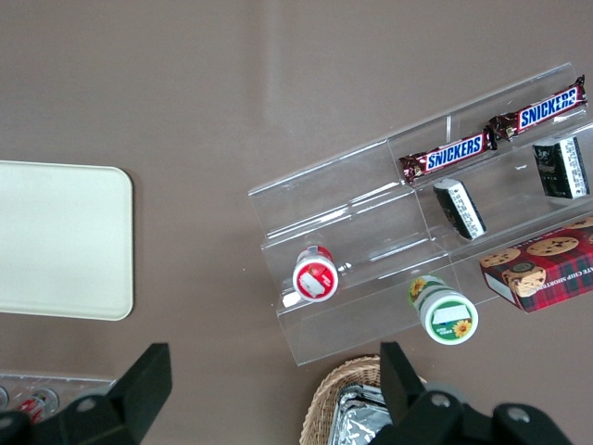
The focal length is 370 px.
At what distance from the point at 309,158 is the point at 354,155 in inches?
2.68

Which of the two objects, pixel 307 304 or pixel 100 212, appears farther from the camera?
pixel 100 212

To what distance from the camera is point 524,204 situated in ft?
1.832

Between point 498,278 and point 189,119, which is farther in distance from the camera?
point 189,119

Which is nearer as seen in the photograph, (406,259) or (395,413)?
(395,413)

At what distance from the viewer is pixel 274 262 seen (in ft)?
1.901

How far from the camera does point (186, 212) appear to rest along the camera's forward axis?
0.591 metres

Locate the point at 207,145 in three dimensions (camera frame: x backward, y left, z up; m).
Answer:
(-0.575, 0.149, 0.117)

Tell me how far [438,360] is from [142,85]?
64.4cm

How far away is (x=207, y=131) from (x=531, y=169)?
494 millimetres

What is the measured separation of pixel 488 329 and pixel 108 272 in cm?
62.3

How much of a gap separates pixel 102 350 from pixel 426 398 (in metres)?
0.677

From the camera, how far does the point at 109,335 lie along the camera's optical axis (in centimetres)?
62.9

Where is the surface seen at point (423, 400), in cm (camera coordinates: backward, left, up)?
(-9.9, -3.3, -4.9)

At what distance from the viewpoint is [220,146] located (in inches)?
22.59

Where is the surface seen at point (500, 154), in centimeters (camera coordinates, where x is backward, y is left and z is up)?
(-49.5, -26.6, 8.8)

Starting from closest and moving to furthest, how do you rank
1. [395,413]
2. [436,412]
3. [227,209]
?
[436,412] → [395,413] → [227,209]

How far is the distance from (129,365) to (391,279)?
0.466 metres

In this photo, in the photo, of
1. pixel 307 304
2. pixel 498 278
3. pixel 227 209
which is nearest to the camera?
pixel 498 278

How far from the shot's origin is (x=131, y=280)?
61.0cm

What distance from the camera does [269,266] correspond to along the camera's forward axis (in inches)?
23.35

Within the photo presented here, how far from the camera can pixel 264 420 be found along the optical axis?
0.634m

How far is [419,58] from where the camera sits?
542 mm
